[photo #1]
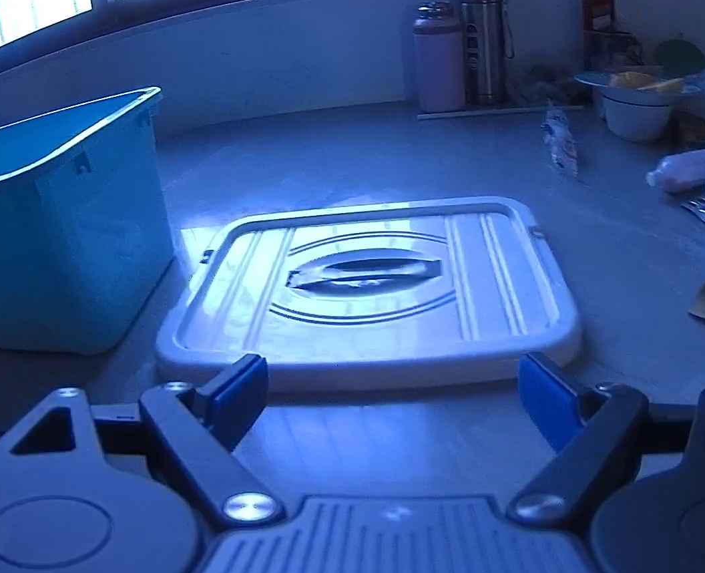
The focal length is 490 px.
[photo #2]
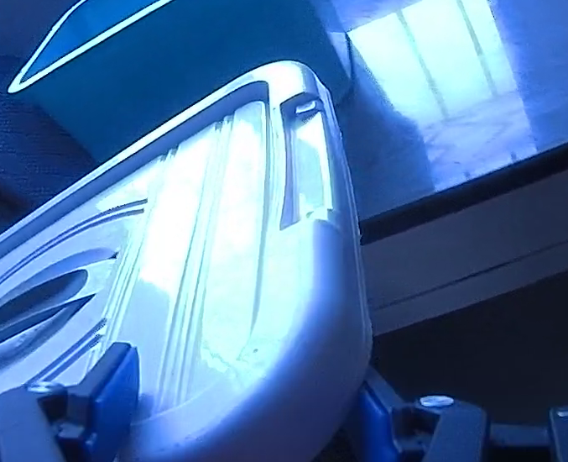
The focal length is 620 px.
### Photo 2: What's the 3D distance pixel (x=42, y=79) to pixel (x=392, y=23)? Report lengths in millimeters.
362

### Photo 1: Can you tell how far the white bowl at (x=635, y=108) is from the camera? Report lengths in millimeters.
560

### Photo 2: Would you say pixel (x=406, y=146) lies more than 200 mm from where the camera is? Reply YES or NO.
YES

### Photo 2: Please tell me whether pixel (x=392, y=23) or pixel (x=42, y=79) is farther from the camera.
pixel (x=392, y=23)

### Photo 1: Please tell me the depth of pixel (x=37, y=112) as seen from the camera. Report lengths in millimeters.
937

